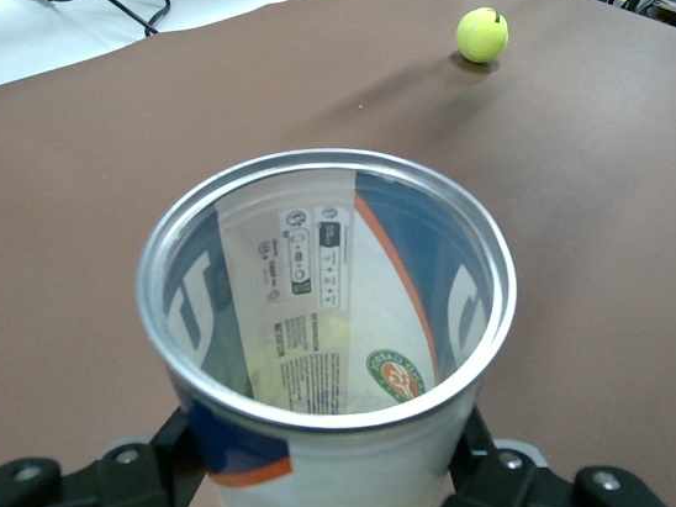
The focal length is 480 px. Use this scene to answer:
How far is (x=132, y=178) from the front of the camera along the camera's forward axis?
0.41m

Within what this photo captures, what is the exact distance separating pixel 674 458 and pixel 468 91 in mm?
432

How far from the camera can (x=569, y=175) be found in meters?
0.47

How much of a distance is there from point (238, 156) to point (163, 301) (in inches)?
14.26

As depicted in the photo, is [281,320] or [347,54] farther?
[347,54]

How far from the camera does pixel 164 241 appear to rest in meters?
0.11

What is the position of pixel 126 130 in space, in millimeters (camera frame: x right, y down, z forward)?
(-199, -117, 457)

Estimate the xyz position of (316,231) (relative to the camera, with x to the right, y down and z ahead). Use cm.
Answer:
(-0.6, -0.6, 13.6)

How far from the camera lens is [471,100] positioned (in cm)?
55.4

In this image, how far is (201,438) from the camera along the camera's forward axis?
10.9 cm

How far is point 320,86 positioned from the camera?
21.40 inches

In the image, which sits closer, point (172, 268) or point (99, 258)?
point (172, 268)

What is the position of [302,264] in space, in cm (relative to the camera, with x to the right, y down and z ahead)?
(-1.0, 0.3, 14.4)

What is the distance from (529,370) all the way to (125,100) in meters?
0.45

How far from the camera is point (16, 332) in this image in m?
0.31

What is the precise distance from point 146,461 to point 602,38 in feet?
2.83

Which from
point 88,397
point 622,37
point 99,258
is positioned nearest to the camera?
point 88,397

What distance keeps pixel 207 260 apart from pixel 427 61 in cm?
57.1

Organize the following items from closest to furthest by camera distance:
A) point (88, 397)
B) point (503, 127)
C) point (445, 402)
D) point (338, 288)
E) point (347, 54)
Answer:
point (445, 402) → point (338, 288) → point (88, 397) → point (503, 127) → point (347, 54)

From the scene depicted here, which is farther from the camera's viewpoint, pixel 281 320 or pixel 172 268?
pixel 281 320

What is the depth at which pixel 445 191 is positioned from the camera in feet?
0.39

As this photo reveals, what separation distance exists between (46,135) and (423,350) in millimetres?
435

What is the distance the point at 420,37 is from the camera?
66.3cm
